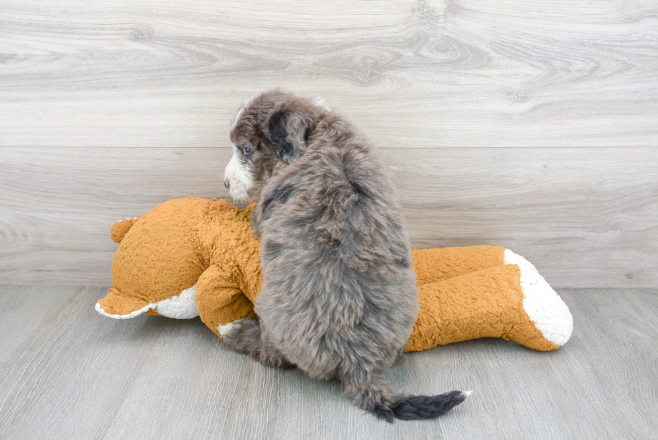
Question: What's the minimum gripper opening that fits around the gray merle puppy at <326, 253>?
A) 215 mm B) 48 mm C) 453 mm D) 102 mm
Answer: A) 215 mm

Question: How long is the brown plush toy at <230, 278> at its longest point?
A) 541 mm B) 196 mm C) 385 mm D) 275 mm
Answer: A) 541 mm

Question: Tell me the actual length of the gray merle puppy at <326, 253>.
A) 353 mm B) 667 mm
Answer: A) 353 mm

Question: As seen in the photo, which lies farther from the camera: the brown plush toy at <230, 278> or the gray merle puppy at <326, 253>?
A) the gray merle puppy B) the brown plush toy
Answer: B) the brown plush toy

